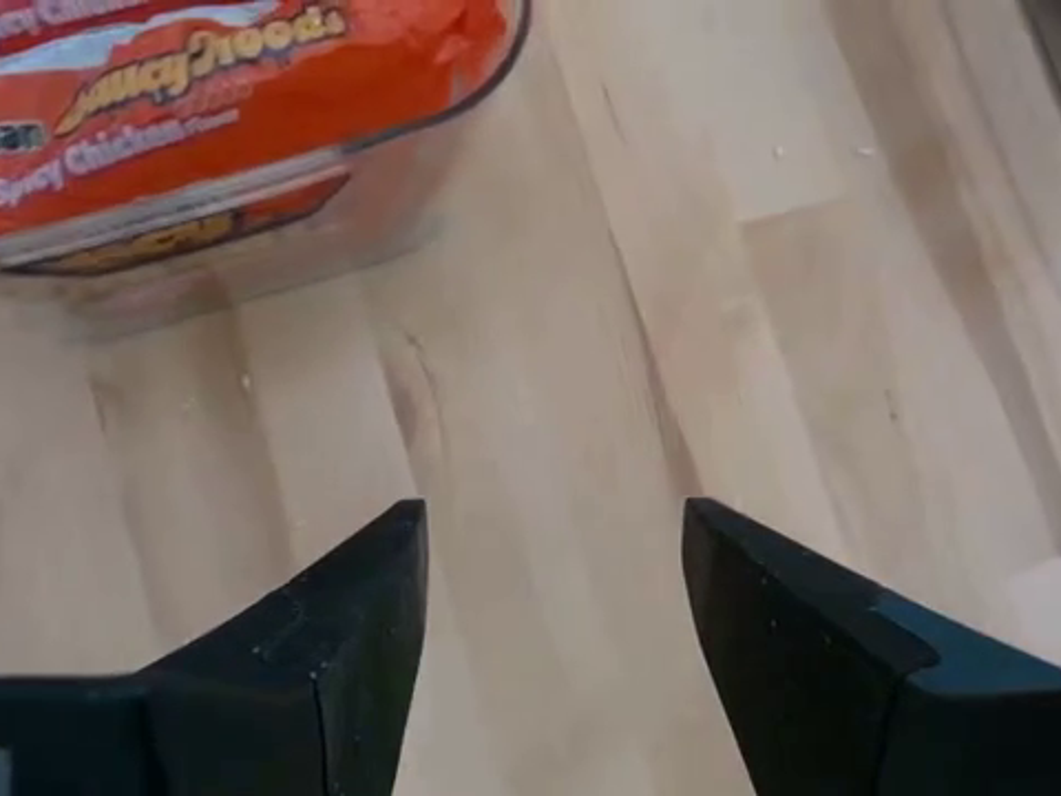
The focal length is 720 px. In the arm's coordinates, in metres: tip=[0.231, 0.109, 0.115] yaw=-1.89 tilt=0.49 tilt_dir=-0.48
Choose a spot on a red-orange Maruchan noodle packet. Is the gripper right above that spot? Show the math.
Red-orange Maruchan noodle packet: pixel (131, 111)
Where the gripper would land: (491, 509)
Offset right in the image ≈ -0.076 m
Offset up in the image ≈ 0.074 m
Image right, in the arm's axes = (cos(yaw), sin(yaw)) = (cos(-1.89), sin(-1.89)) = (-0.314, -0.949)
Image up, in the arm's axes = (-sin(yaw), cos(yaw)) = (0.949, -0.314)
Move = offset right × image right + offset up × image up = -0.076 × (-0.314, -0.949) + 0.074 × (0.949, -0.314) = (0.094, 0.049) m
Goal = tip + move = (0.231, 0.109) + (0.094, 0.049) = (0.325, 0.158) m
Length of the move = √(0.094² + 0.049²) = 0.106 m
Lined up (within 0.02 m)? 0.106 ≥ 0.02, so no
